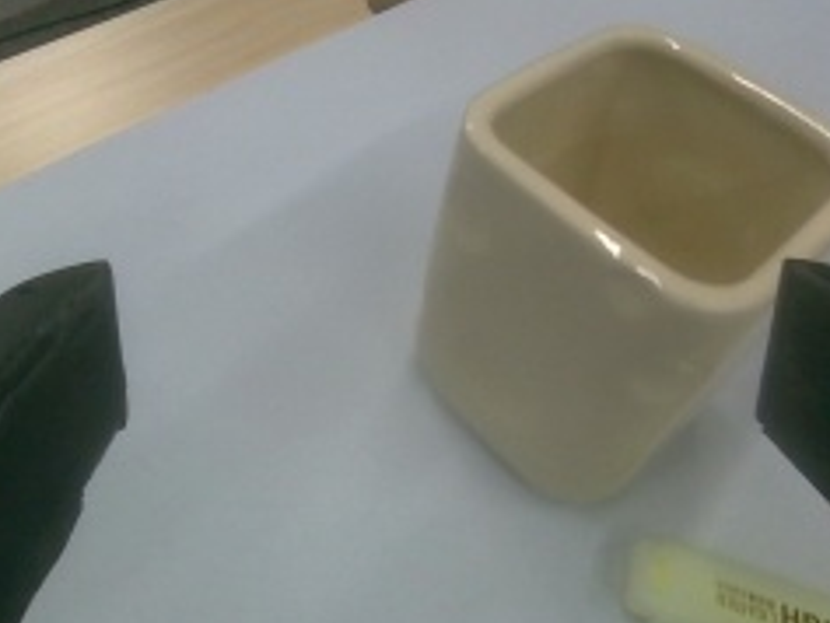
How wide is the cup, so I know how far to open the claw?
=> Roughly 0.077 m.
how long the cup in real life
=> About 0.125 m.
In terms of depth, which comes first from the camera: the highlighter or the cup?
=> The cup is closer.
